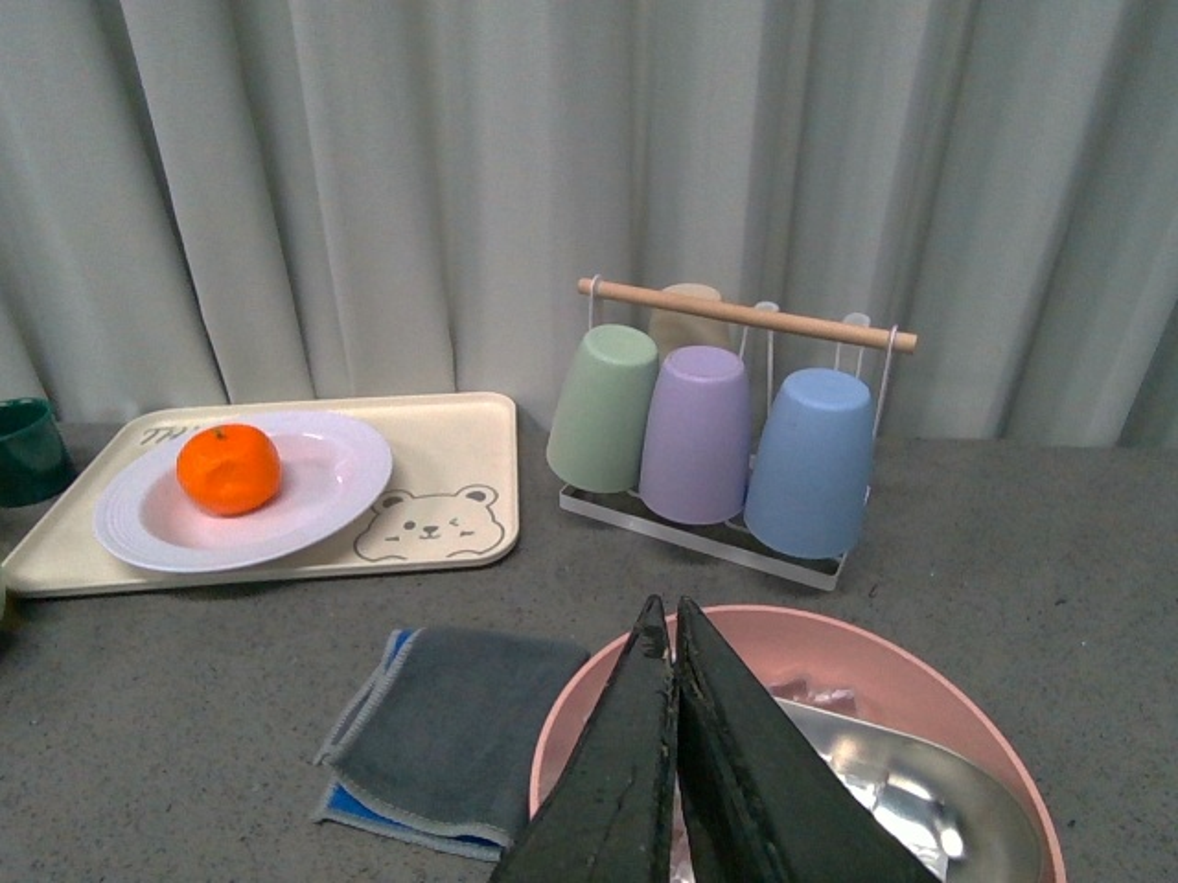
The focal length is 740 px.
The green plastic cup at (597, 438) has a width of 6 cm.
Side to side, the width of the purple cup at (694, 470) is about 7 cm.
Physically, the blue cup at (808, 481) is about 12 cm in length.
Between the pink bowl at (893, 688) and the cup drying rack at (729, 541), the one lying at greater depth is the cup drying rack.
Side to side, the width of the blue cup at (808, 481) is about 7 cm.
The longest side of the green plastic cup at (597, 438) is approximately 12 cm.
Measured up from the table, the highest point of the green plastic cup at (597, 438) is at 16 cm.
